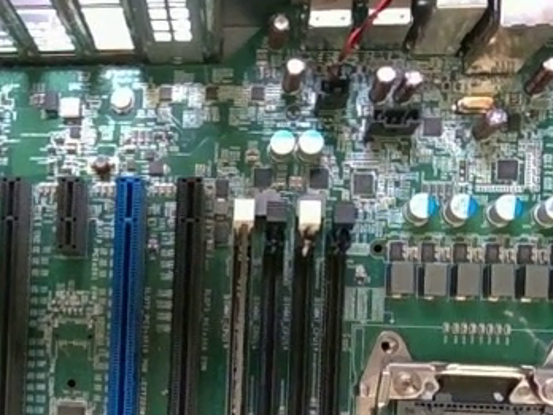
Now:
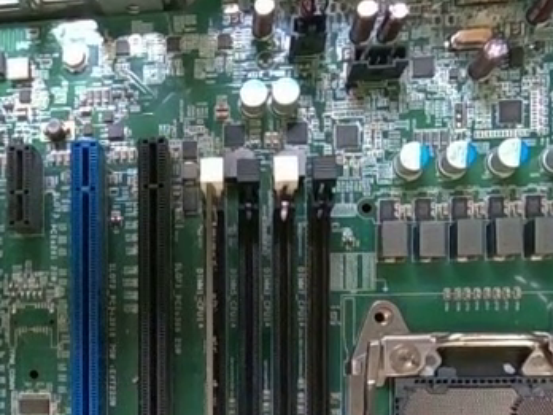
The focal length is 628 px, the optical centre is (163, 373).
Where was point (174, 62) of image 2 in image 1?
[211, 109]
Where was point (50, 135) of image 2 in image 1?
[96, 169]
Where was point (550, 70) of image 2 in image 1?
[543, 136]
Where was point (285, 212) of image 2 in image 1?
[306, 249]
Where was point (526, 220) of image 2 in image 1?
[518, 266]
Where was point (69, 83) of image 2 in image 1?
[115, 123]
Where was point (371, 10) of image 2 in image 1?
[389, 76]
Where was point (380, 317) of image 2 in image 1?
[386, 345]
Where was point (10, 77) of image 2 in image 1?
[62, 114]
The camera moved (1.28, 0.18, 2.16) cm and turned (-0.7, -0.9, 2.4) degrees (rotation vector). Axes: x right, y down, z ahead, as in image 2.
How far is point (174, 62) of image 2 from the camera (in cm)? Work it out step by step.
In image 1: (211, 109)
Lens distortion: small
Corrected for the turn = (211, 109) rotated by (0.7, 0.9, -2.4) degrees = (210, 98)
Parallax in x = 210 - 174 = 36 px
Pixels from centre = 210 - 163 = 47 px
Depth = (focal length × move right - pixels from centre × move ahead) / parallax = (628 × 1.28 - 47 × 2.16) / 36 = (803.84 - 101.52) / 36 = 702.32 / 36 = 19.5 cm
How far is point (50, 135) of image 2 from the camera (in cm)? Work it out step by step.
In image 1: (96, 169)
Lens distortion: small
Corrected for the turn = (96, 169) rotated by (0.7, 0.9, -2.4) degrees = (97, 164)
Parallax in x = 97 - 50 = 47 px
Pixels from centre = 97 - 163 = -66 px
Depth = (focal length × move right - pixels from centre × move ahead) / parallax = (628 × 1.28 - (-66) × 2.16) / 47 = (803.84 - (-142.56)) / 47 = 946.4 / 47 = 20.1 cm
